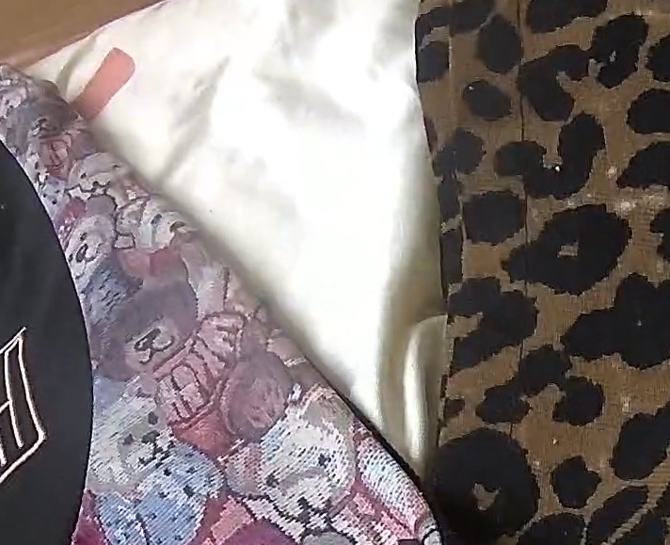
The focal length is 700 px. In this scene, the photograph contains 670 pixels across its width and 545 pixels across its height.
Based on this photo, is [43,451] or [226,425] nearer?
[226,425]

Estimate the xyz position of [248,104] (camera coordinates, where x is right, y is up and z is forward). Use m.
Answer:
(-0.041, 0.078, 0.318)

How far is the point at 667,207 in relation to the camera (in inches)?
6.10

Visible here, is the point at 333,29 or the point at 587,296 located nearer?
the point at 587,296

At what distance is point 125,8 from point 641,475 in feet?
1.654

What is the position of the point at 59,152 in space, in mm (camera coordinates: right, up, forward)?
(-140, 64, 335)

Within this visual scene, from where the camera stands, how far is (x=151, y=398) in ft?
0.715

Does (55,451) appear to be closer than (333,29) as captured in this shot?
Yes

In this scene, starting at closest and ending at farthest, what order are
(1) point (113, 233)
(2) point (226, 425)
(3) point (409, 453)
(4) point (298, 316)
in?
(3) point (409, 453), (2) point (226, 425), (4) point (298, 316), (1) point (113, 233)

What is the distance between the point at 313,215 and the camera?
25.2cm

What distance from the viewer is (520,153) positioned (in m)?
0.176

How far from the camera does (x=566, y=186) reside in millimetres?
170

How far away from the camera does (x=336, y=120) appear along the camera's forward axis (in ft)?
0.919

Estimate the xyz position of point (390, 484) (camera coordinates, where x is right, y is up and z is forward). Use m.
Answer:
(0.013, -0.052, 0.168)

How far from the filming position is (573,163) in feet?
0.554

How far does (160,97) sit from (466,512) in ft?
0.929

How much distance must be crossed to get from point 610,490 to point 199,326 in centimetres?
13.9

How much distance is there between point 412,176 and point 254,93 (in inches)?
4.79

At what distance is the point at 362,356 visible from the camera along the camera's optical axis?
0.201 m

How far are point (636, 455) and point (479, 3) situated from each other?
0.126 m

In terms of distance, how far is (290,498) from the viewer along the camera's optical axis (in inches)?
7.06

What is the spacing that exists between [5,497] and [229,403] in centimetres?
9.8

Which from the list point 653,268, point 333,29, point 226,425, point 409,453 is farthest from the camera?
point 333,29
